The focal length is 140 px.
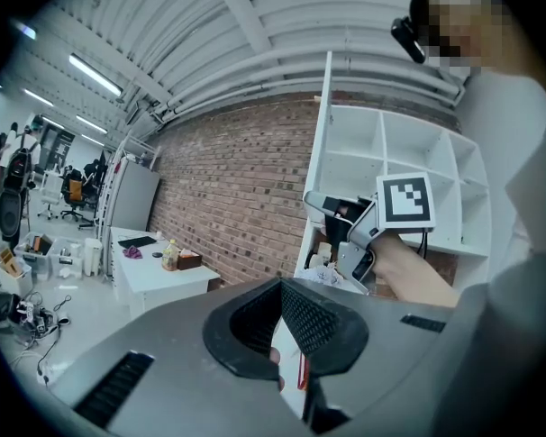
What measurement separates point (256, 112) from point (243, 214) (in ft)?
3.562

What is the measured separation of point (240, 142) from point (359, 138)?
100.2 cm

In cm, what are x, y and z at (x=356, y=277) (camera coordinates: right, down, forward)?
(11.0, 8.0, 15.7)

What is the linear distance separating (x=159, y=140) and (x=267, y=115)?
2520 mm

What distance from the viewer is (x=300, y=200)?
873mm

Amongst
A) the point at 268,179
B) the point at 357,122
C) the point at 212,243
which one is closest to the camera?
the point at 357,122

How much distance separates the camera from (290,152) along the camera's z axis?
0.956m

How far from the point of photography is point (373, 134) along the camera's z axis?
597 mm

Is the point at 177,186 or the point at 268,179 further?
the point at 177,186

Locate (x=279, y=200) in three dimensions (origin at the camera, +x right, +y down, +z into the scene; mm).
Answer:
(46, -124, 926)

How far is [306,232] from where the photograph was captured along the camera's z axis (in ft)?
1.738

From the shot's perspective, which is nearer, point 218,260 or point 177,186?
point 218,260

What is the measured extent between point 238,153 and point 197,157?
2.004 ft

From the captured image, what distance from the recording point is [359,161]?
0.506m

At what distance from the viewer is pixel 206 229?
3.719ft

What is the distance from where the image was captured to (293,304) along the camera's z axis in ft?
0.294

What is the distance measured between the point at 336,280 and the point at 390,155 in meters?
0.819

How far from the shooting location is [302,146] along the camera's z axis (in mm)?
930

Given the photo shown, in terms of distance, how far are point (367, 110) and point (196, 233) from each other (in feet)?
5.046

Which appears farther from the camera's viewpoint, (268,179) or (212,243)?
(212,243)

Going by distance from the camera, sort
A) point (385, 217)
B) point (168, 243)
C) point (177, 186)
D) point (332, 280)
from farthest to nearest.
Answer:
point (177, 186) → point (168, 243) → point (332, 280) → point (385, 217)

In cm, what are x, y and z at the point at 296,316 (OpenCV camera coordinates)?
(1.6, 7.0, 8.5)

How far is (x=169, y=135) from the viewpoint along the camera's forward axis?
188.6 cm
